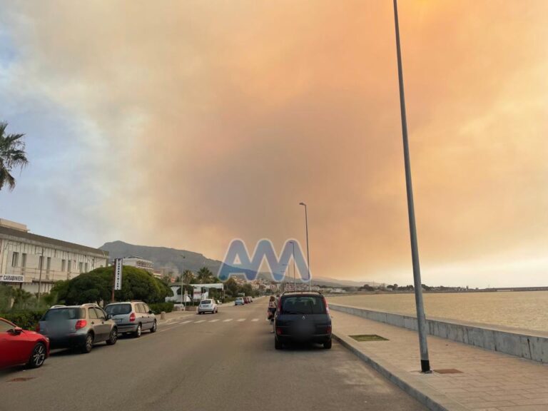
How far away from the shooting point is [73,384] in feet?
29.7

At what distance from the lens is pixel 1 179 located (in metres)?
22.6

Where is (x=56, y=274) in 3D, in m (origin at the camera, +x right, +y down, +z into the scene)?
(-24.56, 7.76, 46.97)

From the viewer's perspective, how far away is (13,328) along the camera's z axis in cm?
1100

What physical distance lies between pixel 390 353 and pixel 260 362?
12.2 feet

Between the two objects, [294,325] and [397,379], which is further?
[294,325]

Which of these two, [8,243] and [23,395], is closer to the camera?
[23,395]

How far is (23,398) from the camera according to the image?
779 centimetres

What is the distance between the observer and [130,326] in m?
20.3

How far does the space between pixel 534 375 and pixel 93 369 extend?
10237 millimetres

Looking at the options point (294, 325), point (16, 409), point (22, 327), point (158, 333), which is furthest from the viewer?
point (158, 333)

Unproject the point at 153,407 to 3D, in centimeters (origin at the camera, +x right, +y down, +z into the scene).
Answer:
(-198, 334, 688)

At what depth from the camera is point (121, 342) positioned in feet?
61.4

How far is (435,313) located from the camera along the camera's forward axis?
6269cm

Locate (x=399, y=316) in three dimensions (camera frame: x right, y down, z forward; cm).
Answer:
(623, 549, 2061)

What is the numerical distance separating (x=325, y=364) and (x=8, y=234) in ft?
125

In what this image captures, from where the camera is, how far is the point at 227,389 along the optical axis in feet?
27.0

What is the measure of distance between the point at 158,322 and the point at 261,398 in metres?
29.3

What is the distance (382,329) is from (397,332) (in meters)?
2.18

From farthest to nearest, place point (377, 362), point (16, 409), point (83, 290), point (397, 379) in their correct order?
point (83, 290)
point (377, 362)
point (397, 379)
point (16, 409)

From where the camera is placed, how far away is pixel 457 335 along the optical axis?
13.6 m

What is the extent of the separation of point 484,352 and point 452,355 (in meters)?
1.03

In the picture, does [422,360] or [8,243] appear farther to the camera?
[8,243]
